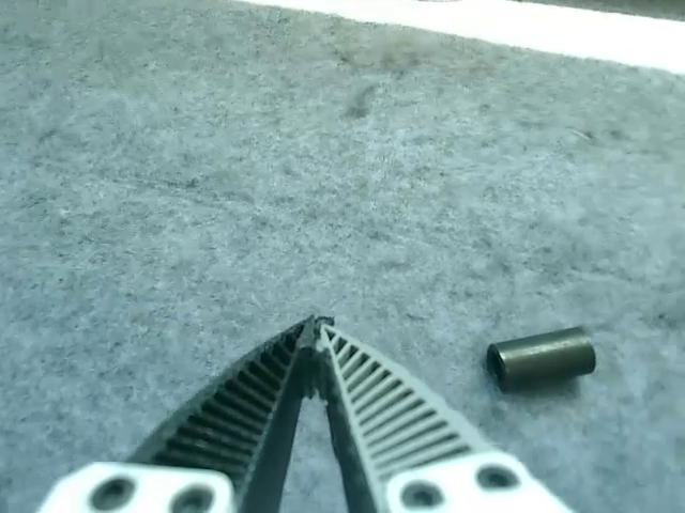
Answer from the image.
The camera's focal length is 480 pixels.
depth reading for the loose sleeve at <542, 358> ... 17.3 centimeters
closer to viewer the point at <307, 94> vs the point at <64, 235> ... The point at <64, 235>
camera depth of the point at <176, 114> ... 25.9 centimeters
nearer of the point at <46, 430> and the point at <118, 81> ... The point at <46, 430>
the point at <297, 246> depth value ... 21.5 centimeters
